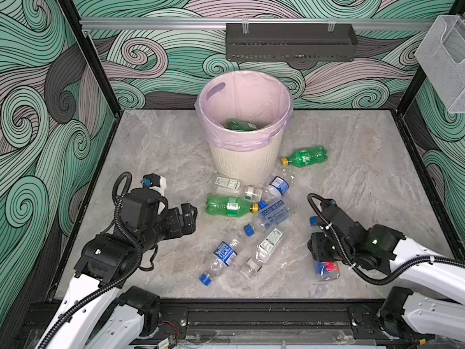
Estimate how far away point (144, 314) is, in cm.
63.8
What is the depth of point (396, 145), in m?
1.128
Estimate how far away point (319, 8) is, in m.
0.949
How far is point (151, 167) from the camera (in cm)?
106.6
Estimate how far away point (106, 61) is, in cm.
109.3
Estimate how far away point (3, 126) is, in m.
0.697
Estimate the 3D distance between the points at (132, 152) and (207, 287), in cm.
54.9
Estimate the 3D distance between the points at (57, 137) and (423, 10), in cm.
120.3
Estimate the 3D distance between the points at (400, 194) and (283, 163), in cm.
39.6
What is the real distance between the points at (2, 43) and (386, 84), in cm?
122.6
